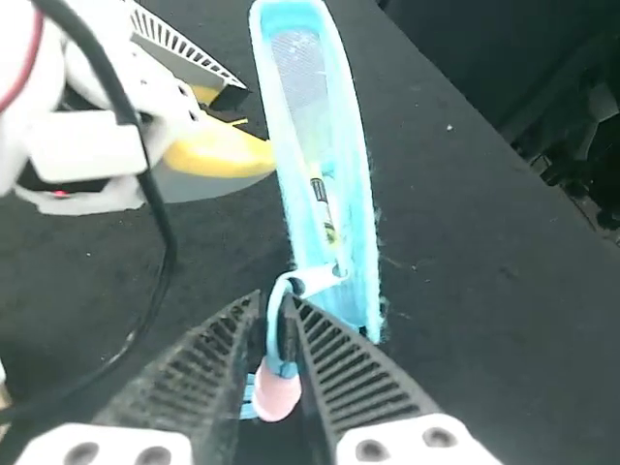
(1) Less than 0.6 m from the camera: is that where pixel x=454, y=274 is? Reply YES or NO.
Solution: YES
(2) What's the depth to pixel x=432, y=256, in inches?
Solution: around 14.9 in
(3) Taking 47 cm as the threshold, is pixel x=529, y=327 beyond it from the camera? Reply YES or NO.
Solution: NO
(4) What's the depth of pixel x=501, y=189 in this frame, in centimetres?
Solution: around 44.1 cm
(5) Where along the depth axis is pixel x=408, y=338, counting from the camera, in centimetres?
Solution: around 33.4 cm
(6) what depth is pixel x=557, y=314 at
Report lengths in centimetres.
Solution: around 38.3 cm
